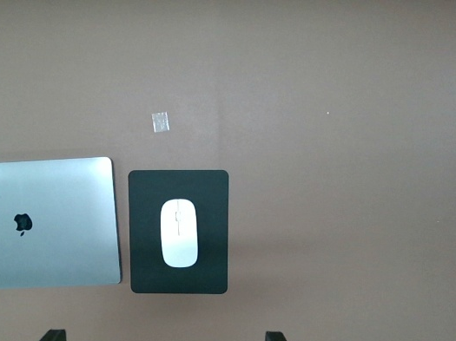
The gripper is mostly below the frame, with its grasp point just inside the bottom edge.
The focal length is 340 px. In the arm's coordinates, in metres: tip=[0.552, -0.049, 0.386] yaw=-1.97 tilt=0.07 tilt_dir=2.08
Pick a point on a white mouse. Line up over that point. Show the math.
White mouse: pixel (178, 214)
Spot straight below the gripper: (191, 218)
Error right in the image ≈ -0.020 m
Error up in the image ≈ 0.006 m
Image right, in the arm's axes = (cos(yaw), sin(yaw)) = (cos(-1.97), sin(-1.97)) = (-0.389, -0.921)
Image up, in the arm's axes = (-sin(yaw), cos(yaw)) = (0.921, -0.389)
Move = error right × image right + error up × image up = -0.020 × (-0.389, -0.921) + 0.006 × (0.921, -0.389) = (0.013, 0.016) m
Goal = tip + move = (0.552, -0.049) + (0.013, 0.016) = (0.565, -0.033) m
Length of the move = √(0.013² + 0.016²) = 0.021 m
Already lined up (within 0.02 m)? 0.021 ≥ 0.02, so no
